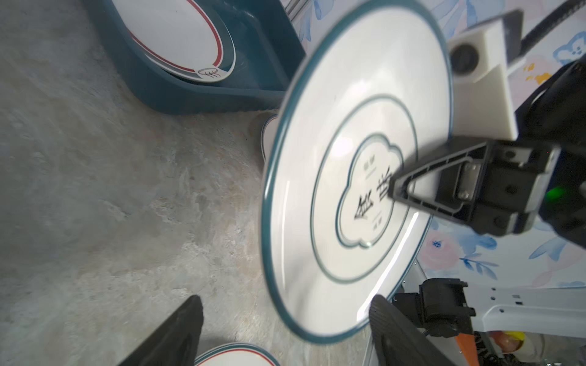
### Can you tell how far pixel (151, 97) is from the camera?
0.215 metres

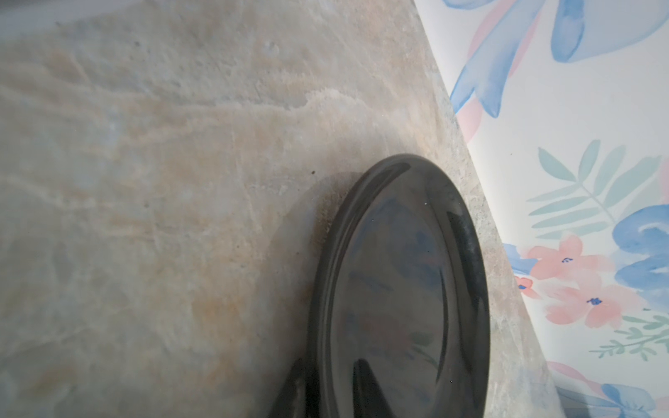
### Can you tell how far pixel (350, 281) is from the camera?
0.105 metres

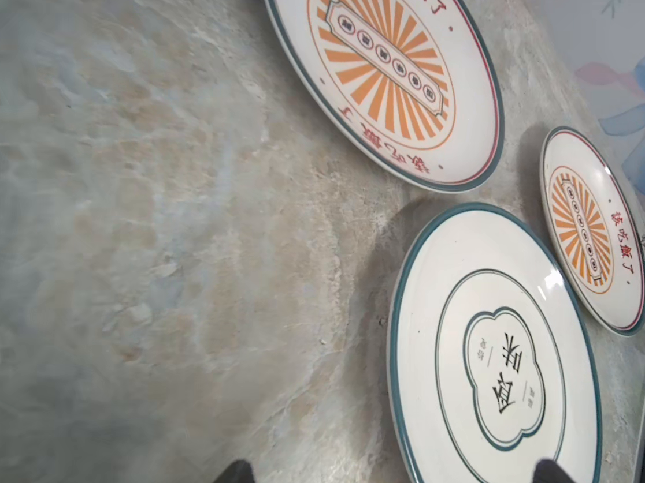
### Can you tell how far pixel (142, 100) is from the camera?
0.162 metres

